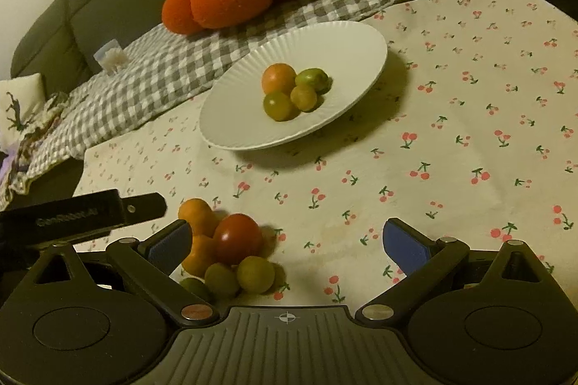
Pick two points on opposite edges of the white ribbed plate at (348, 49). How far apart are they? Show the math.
True span ≈ 20.5 cm
Edges: (200, 131), (384, 39)
Span in pixels = √((384 − 200)² + (131 − 39)²) = 206 px
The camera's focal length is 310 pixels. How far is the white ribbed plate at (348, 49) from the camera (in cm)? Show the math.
Depth = focal length × true span ÷ span in pixels = 310 × 20.5 ÷ 206 = 30.8 cm
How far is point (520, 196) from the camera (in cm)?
15.3
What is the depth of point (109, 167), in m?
0.45
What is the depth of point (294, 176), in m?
0.26
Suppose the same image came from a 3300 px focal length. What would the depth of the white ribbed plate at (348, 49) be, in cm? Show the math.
Depth = focal length × true span ÷ span in pixels = 3300 × 20.5 ÷ 206 = 328.4 cm
